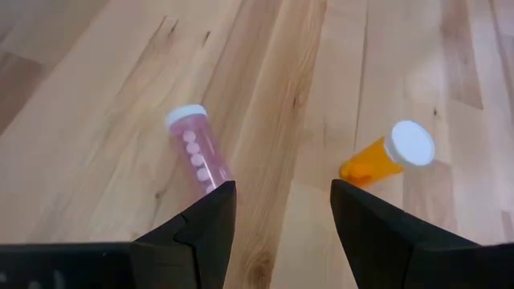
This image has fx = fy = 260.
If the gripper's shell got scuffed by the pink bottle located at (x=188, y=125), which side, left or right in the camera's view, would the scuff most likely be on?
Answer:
left
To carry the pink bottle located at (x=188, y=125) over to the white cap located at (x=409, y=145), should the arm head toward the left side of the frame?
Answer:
no
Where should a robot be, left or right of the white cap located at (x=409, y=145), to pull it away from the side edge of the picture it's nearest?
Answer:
left
